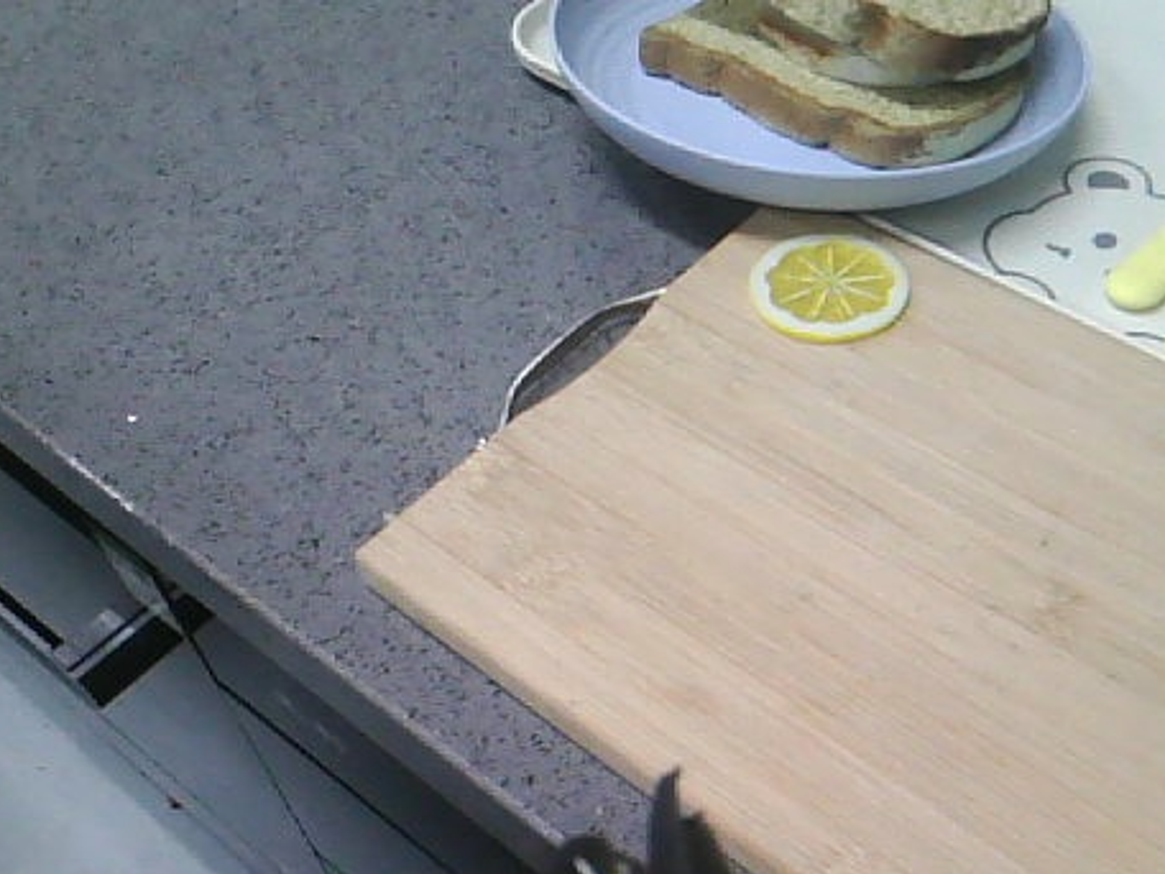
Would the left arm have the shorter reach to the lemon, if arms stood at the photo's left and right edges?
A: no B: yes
A
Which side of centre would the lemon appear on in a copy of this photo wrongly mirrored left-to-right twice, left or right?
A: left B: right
B
